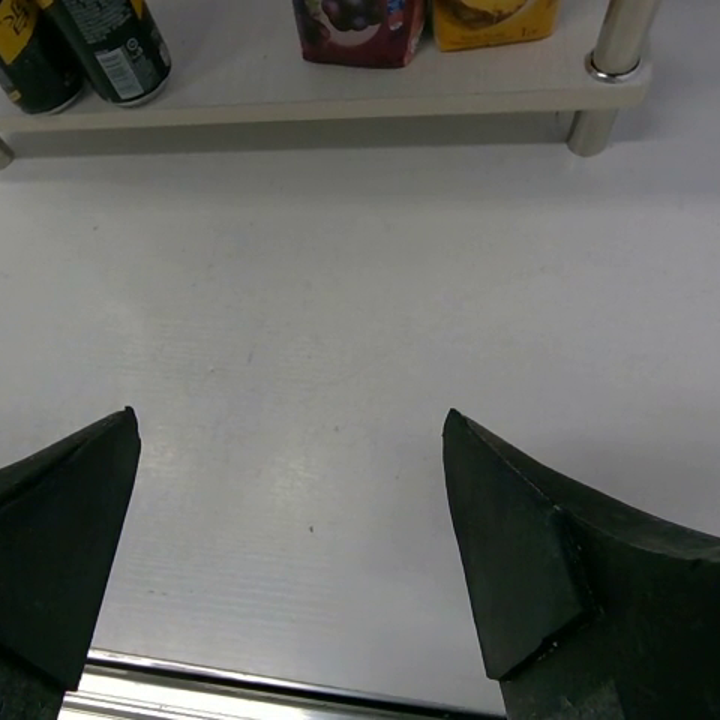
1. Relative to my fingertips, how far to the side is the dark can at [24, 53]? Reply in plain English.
Relative to the jaws, the side-to-side position of the dark can at [24, 53] is 6.9 in left.
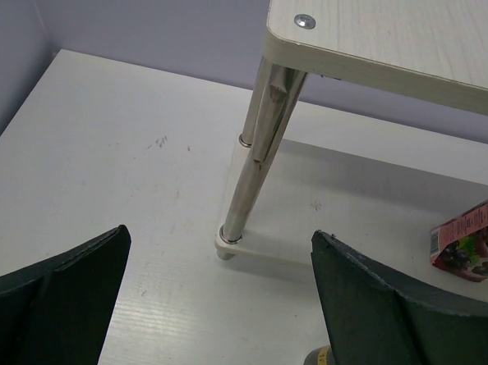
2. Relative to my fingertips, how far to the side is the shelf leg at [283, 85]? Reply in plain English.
Relative to the jaws, the side-to-side position of the shelf leg at [283, 85] is 1.4 in right.
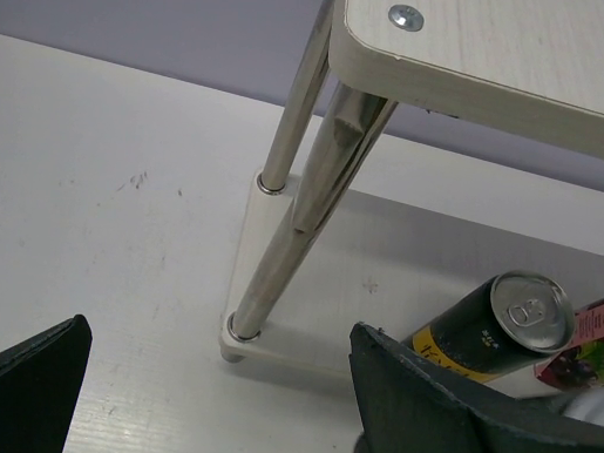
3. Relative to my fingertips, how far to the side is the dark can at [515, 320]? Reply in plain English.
Relative to the jaws, the side-to-side position of the dark can at [515, 320] is 6.7 in right.
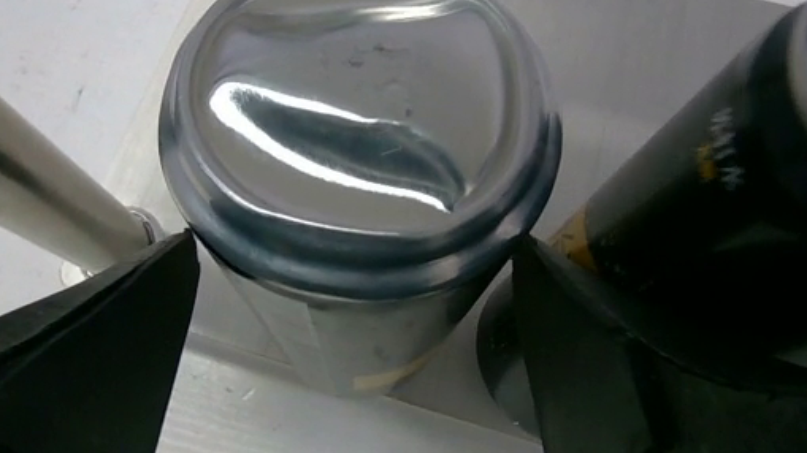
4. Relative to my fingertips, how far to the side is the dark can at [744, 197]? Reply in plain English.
Relative to the jaws, the side-to-side position of the dark can at [744, 197] is 2.2 in right.
